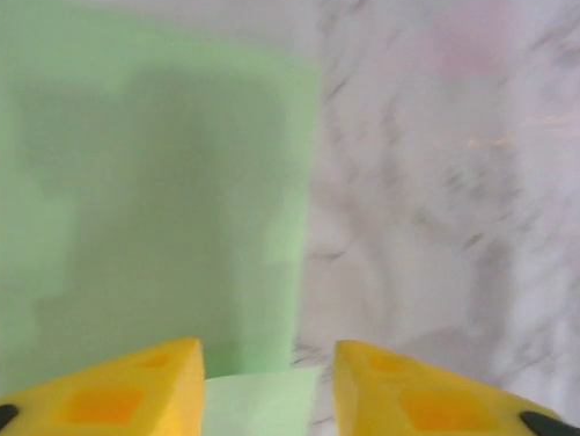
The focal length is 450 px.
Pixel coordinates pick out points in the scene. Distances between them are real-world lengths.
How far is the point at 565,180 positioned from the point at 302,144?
27.2 centimetres

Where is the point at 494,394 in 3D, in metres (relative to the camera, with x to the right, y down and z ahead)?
(0.031, 0.027, 0.070)

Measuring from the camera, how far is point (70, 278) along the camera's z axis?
0.375ft

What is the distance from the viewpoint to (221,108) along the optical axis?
0.14 m

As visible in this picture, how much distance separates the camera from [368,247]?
0.645 feet

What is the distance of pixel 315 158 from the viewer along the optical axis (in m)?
0.17

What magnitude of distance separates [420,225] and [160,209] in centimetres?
13.7

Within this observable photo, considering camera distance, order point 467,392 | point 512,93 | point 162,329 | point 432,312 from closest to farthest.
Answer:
point 467,392
point 162,329
point 432,312
point 512,93

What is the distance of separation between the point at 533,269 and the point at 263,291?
9.69 inches

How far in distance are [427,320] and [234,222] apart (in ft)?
0.45

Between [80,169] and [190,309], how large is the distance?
0.05 metres

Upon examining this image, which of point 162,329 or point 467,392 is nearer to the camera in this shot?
point 467,392

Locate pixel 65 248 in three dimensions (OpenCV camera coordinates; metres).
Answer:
(-0.057, 0.008, 0.112)

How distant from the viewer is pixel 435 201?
228 mm

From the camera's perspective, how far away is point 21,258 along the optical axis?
0.11 meters

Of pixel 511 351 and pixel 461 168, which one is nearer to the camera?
pixel 461 168

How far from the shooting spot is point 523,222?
305 millimetres

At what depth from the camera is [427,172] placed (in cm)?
21.9

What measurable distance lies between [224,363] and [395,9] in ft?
0.50

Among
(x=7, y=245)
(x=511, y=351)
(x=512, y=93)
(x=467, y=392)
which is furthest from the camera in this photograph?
(x=511, y=351)

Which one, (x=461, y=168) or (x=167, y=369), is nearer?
(x=167, y=369)

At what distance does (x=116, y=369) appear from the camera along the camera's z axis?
0.07 m

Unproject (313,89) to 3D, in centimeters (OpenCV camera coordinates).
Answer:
(0.8, -4.6, 16.3)
